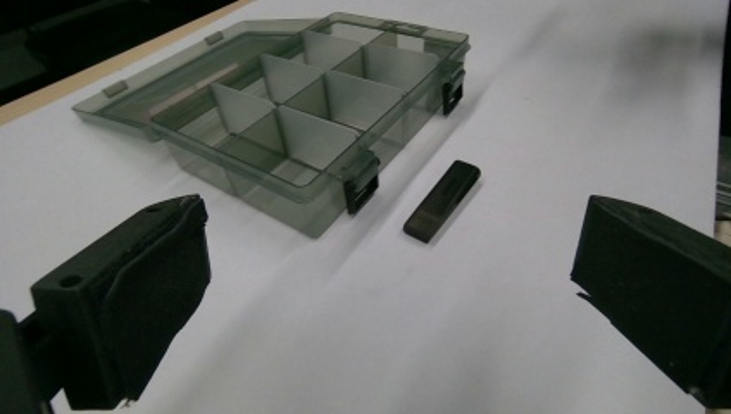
Which one's further back, the point at column 374, row 366 or the point at column 285, row 35?
Answer: I think the point at column 285, row 35.
Which one's further back, the point at column 659, row 147 or the point at column 659, row 257?
Answer: I think the point at column 659, row 147.
Which one's further back, the point at column 219, row 318 or the point at column 297, row 144?
Answer: I think the point at column 297, row 144.
how far away is the point at column 304, row 368 from the camera in this shot
Answer: Close to 16.1cm.
Any idea how far the point at column 659, row 257 is from the point at column 219, row 318?
Answer: That's roughly 17.3cm.
